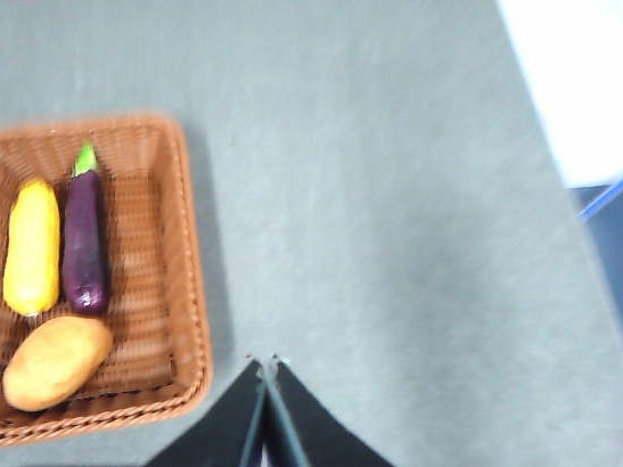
Query: width of the large tan-brown potato at [57, 360]? (Unit: mm) Write numbers in words.
Result: fifty-seven millimetres
Query: From this vantage point, how far off is the long yellow vegetable at [32, 246]? (Unit: mm) Write numbers in words.
Result: four hundred fifty-four millimetres
